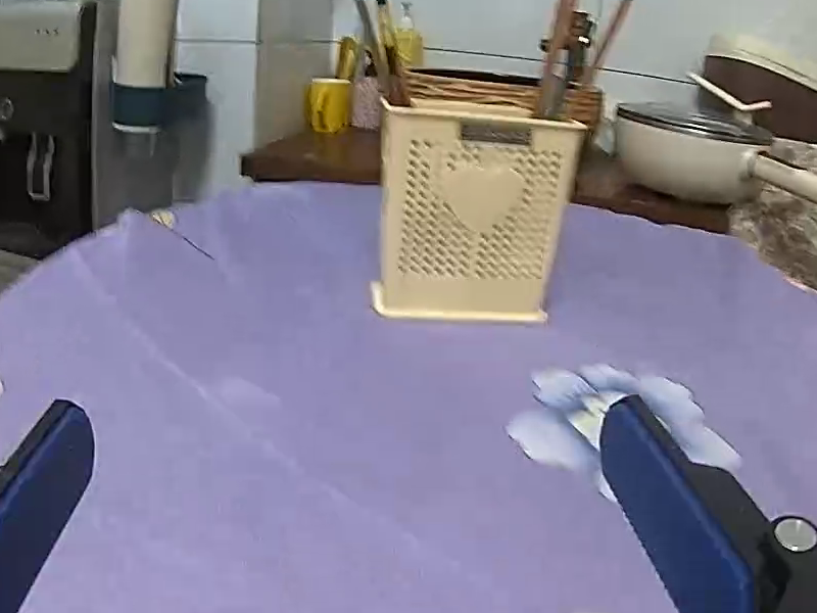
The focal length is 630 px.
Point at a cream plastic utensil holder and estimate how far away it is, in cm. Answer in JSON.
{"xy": [478, 180], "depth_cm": 42.9}
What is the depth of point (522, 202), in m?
0.435
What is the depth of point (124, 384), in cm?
34.5
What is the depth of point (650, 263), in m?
0.584
